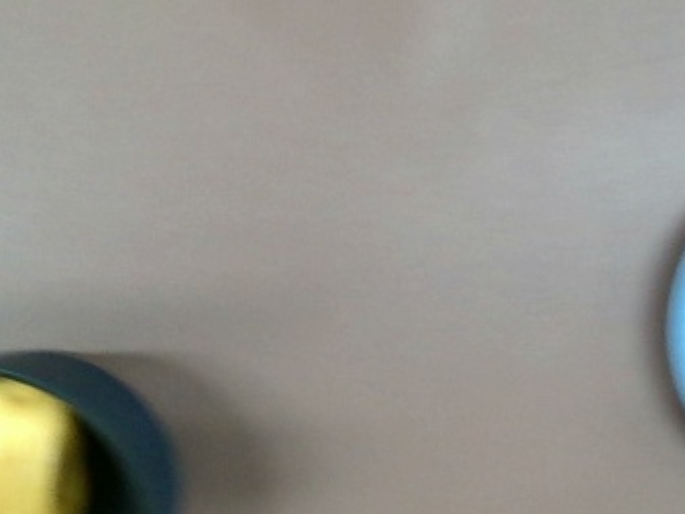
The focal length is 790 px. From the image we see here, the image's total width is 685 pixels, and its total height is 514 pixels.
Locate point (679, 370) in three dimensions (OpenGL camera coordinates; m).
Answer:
(0.187, -0.063, -0.417)

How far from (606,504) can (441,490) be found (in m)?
0.097

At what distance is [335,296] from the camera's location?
0.443m

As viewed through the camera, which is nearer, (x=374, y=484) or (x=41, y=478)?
(x=41, y=478)

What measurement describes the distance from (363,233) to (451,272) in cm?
5.4

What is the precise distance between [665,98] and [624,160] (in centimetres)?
4.2

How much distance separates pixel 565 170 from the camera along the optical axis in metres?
0.438

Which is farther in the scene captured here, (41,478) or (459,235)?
(459,235)

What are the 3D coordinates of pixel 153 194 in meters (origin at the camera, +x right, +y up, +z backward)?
(-0.101, 0.033, -0.446)

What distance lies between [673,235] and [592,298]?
0.060 metres

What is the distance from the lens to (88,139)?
17.58 inches

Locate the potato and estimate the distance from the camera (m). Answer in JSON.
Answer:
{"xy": [15, 466], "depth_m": 0.397}

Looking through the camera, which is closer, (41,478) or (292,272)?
(41,478)

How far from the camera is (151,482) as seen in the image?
0.387m

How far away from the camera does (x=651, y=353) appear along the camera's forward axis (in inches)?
17.20

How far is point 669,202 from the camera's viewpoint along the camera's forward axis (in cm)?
43.6

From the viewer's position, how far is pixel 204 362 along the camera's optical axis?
0.446 meters

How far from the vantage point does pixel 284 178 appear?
44.3cm
